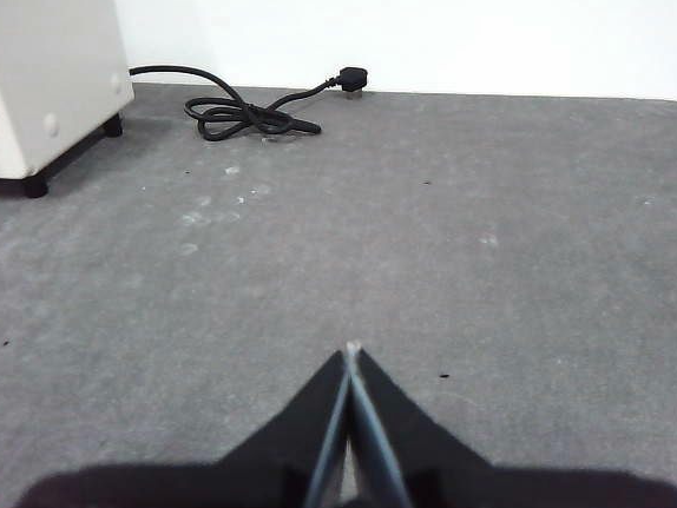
Q1. delta depth pixel (669,127) vs pixel (401,487) in inches?
A1. 21.3

Q2. Range to pixel (386,489) in inches?
A2. 3.3

Q3. From the camera, how far is pixel (297,275) in inches?
A3. 14.4

Q4. Any idea how far pixel (497,213) is from pixel (386,489) in inches?
A4. 15.2

Q5. What is the depth value of pixel (497,213) in inches?
A5. 17.4

Q6. camera to pixel (373,173) distance pls
In inches, please.
A6. 20.0

